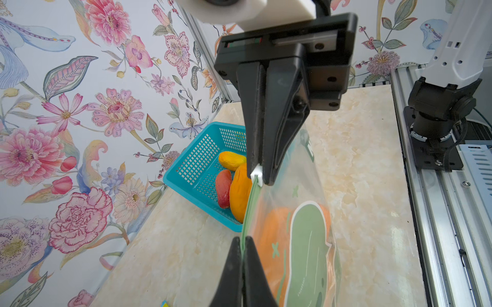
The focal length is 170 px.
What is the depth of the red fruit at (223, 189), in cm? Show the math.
True span: about 11.0 cm
Endpoints: (223, 170), (223, 208)
Span in the image = 208 - 170 = 38 px
Distance from the camera = focal length * true span / span in the image = 170 * 11.0 / 38 = 49.2 cm
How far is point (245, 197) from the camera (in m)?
0.430
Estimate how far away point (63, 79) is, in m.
0.438
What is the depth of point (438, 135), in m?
0.378
